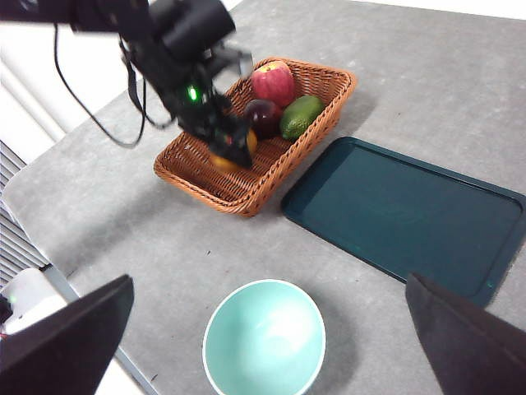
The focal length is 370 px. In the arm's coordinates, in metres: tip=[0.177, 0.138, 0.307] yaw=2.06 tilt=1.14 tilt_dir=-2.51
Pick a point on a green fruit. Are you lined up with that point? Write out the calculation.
Green fruit: pixel (299, 114)
Where the gripper would land if lowered vertically: below the picture
Error right in the picture ≈ -0.016 m
Error up in the picture ≈ 0.382 m
Picture right, in the arm's axes = (cos(yaw), sin(yaw)) = (cos(2.06), sin(2.06)) = (-0.470, 0.883)
Picture up, in the arm's axes = (-sin(yaw), cos(yaw)) = (-0.883, -0.470)
Move = error right * picture right + error up * picture up = -0.016 * (-0.470, 0.883) + 0.382 * (-0.883, -0.470) = (-0.330, -0.194) m
New position = tip + move = (0.177, 0.138) + (-0.330, -0.194) = (-0.153, -0.056) m
Length of the move = sqrt((-0.330)^2 + (-0.194)^2) = 0.383 m
Lined up (within 0.02 m)? 0.383 >= 0.02, so no
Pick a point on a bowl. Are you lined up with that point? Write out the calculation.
Bowl: pixel (263, 337)
Where the gripper would land if lowered vertically: below the picture
Error right in the picture ≈ -0.089 m
Error up in the picture ≈ 0.101 m
Picture right, in the arm's axes = (cos(yaw), sin(yaw)) = (cos(2.06), sin(2.06)) = (-0.470, 0.883)
Picture up, in the arm's axes = (-sin(yaw), cos(yaw)) = (-0.883, -0.470)
Move = error right * picture right + error up * picture up = -0.089 * (-0.470, 0.883) + 0.101 * (-0.883, -0.470) = (-0.047, -0.126) m
New position = tip + move = (0.177, 0.138) + (-0.047, -0.126) = (0.130, 0.012) m
Length of the move = sqrt((-0.047)^2 + (-0.126)^2) = 0.134 m
Lined up (within 0.02 m)? 0.134 >= 0.02, so no
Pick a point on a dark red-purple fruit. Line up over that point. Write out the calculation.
Dark red-purple fruit: pixel (263, 114)
Where the gripper would land if lowered vertically: below the picture
Error right in the picture ≈ -0.068 m
Error up in the picture ≈ 0.395 m
Picture right, in the arm's axes = (cos(yaw), sin(yaw)) = (cos(2.06), sin(2.06)) = (-0.470, 0.883)
Picture up, in the arm's axes = (-sin(yaw), cos(yaw)) = (-0.883, -0.470)
Move = error right * picture right + error up * picture up = -0.068 * (-0.470, 0.883) + 0.395 * (-0.883, -0.470) = (-0.317, -0.246) m
New position = tip + move = (0.177, 0.138) + (-0.317, -0.246) = (-0.140, -0.108) m
Length of the move = sqrt((-0.317)^2 + (-0.246)^2) = 0.401 m
Lined up to begin with (within 0.02 m)? 0.401 >= 0.02, so no
